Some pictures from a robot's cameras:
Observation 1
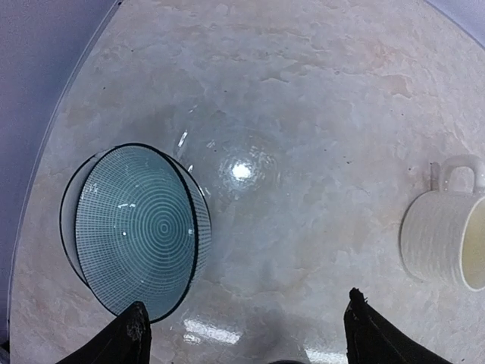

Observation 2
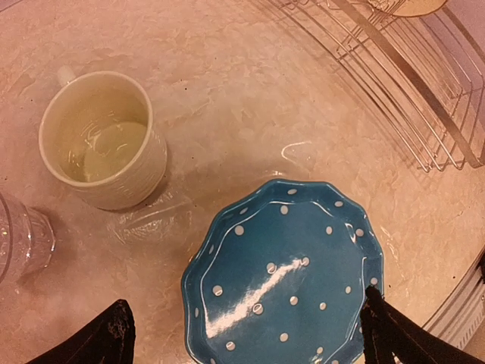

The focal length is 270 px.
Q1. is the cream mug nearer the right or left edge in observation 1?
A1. right

